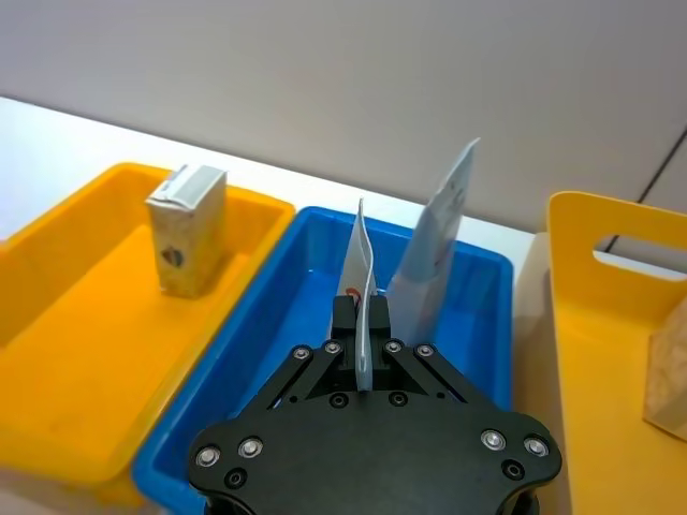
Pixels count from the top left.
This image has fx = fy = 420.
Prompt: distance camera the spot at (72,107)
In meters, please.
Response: 0.591 m

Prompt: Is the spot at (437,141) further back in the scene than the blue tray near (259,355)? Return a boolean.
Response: true

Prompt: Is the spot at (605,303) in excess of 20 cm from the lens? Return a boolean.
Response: true

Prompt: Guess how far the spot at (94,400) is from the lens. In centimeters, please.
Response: 28.8 cm

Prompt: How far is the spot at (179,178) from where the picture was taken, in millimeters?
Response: 306 mm

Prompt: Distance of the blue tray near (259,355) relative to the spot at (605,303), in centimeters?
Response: 30.4 cm

